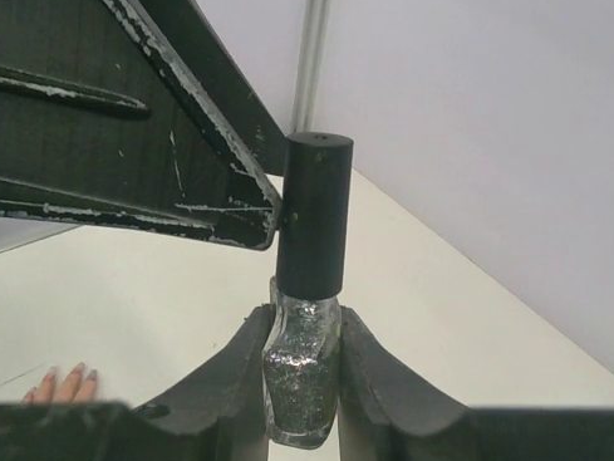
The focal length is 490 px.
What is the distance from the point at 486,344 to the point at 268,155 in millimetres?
583

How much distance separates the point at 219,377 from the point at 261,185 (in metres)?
0.041

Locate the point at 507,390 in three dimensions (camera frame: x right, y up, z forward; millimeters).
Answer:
(262, -208, 622)

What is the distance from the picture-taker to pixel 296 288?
11.5 centimetres

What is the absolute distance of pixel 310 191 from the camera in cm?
10.8

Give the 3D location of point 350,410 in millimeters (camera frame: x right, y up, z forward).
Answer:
(8, -33, 89)

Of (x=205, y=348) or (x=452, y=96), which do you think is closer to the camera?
(x=205, y=348)

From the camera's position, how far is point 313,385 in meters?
0.112

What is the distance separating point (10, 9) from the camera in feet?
0.294

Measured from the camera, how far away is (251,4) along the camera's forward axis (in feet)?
2.579

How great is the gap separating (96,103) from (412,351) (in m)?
0.609

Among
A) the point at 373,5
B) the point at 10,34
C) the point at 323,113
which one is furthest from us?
the point at 323,113

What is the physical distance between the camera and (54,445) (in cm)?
3.2

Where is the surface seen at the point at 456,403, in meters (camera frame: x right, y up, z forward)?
(0.025, -0.029, 0.079)

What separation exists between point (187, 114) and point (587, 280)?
69.8 centimetres

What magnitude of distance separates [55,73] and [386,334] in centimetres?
61.4

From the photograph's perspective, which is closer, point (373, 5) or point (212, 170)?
point (212, 170)

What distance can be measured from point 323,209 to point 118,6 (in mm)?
55

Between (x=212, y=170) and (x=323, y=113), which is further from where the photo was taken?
(x=323, y=113)

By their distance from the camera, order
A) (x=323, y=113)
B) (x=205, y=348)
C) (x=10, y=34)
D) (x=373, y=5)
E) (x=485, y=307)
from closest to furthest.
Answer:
1. (x=10, y=34)
2. (x=205, y=348)
3. (x=485, y=307)
4. (x=373, y=5)
5. (x=323, y=113)

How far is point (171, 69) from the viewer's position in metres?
0.097

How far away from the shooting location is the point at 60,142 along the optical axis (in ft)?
0.318

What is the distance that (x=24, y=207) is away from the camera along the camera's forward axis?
95 mm
